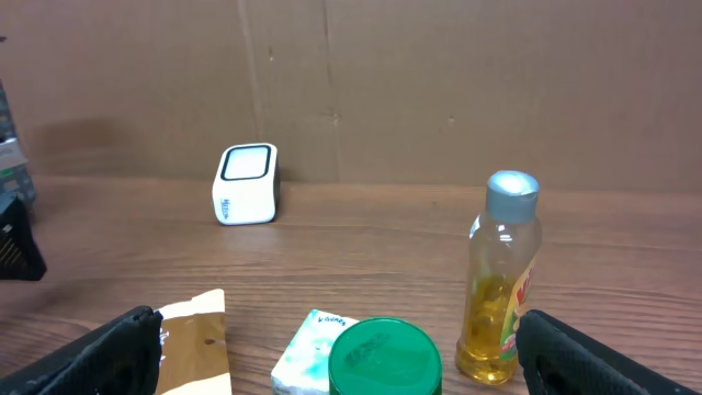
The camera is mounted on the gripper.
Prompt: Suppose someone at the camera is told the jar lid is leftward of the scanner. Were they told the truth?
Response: no

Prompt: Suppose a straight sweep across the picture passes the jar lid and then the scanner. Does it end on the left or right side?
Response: left

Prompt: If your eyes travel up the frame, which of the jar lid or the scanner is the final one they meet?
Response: the scanner

